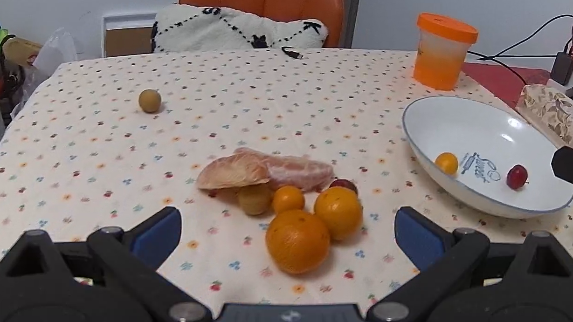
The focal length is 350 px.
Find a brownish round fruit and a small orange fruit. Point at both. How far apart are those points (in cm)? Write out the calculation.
Brownish round fruit: pixel (254, 200), depth ≈ 25.0 cm
Small orange fruit: pixel (287, 199), depth ≈ 25.1 cm
Offset across the image ≈ 2.5 cm
Depth offset = 25.1 - 25.0 = 0.1 cm
Total distance = sqrt(offset across the image^2 + depth offset^2) = sqrt(2.5^2 + 0.1^2) = 2.5 cm
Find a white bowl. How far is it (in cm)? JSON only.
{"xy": [443, 115], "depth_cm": 38.7}
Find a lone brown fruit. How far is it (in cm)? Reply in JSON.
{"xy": [150, 100], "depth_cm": 36.4}
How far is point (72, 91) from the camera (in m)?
0.40
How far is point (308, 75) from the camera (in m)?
0.51
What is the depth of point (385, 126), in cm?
39.8
